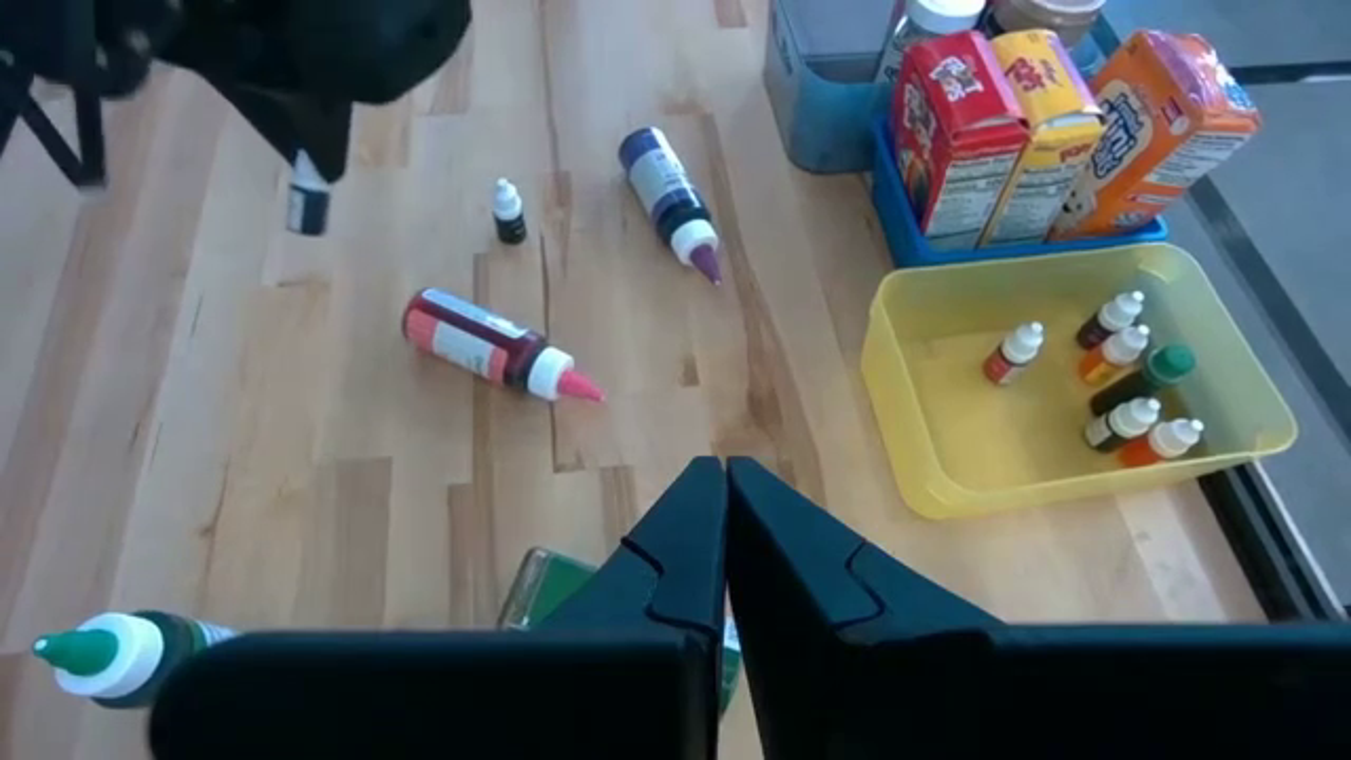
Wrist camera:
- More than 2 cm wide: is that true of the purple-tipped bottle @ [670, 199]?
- yes
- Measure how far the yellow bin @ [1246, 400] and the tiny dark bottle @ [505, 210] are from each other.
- That's roughly 41.5 cm.
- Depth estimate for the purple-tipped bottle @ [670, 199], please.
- The depth is 42.4 cm.
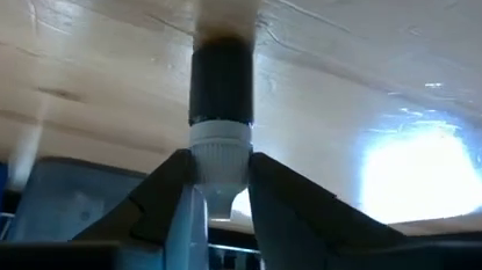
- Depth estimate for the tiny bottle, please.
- The depth is 10.2 cm.
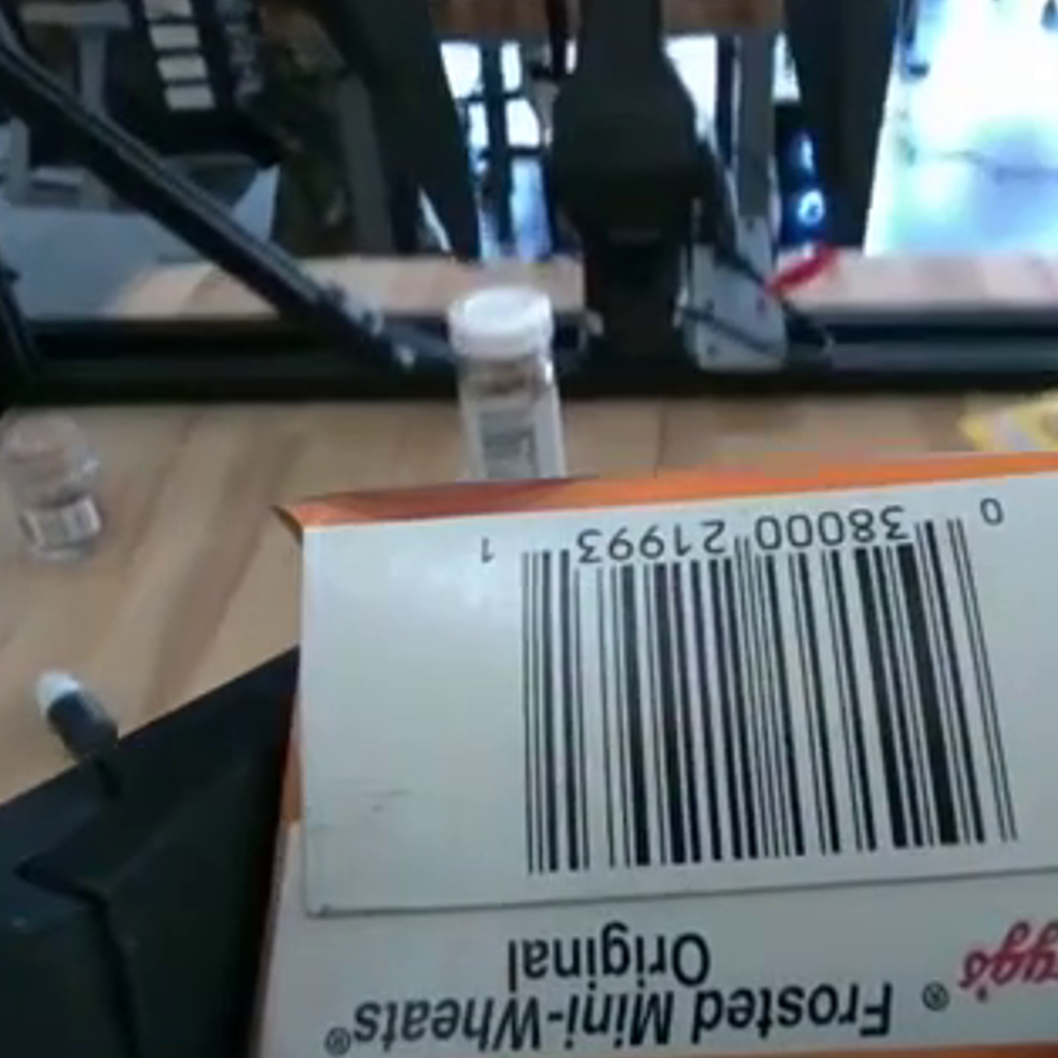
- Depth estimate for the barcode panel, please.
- The depth is 7.3 cm.
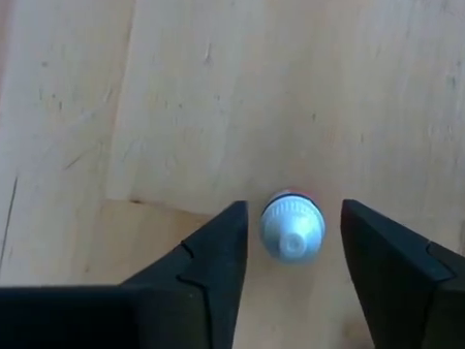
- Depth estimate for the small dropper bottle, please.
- The depth is 9.7 cm.
